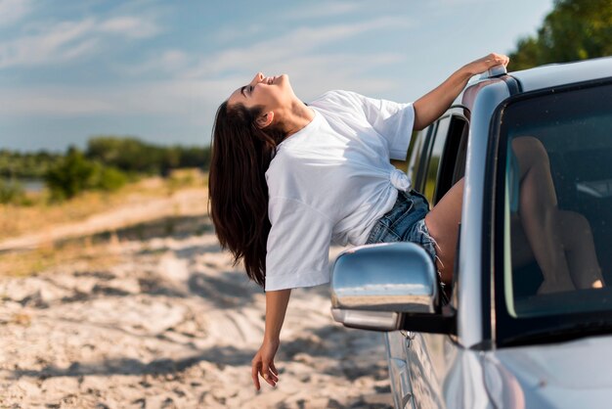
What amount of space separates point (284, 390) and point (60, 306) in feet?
11.9

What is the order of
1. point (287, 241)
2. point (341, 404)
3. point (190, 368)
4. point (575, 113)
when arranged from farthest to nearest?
point (190, 368) → point (341, 404) → point (287, 241) → point (575, 113)

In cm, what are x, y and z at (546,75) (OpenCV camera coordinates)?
(63, -34, 226)

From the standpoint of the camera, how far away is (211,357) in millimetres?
6336

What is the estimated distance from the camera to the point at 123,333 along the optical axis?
22.9ft

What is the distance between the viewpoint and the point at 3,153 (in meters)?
31.0

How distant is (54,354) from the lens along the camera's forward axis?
6055mm

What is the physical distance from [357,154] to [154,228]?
14587 mm

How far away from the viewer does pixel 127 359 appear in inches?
243

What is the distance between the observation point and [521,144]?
2105 millimetres

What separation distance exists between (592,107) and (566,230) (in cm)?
37

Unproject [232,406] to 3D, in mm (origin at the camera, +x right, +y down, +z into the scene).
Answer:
(-430, 1176, 5043)

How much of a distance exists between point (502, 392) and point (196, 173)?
1529 inches

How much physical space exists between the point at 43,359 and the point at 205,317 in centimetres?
202

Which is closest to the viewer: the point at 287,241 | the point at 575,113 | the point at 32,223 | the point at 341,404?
the point at 575,113

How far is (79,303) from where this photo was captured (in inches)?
327

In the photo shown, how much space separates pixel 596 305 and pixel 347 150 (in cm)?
127

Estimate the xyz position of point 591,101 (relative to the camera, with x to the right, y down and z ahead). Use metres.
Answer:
(0.72, -0.26, 2.19)

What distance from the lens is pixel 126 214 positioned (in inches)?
883

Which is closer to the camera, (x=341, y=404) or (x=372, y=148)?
(x=372, y=148)

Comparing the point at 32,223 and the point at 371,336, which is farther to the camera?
the point at 32,223

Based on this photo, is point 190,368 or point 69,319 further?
point 69,319

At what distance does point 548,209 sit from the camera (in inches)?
80.3
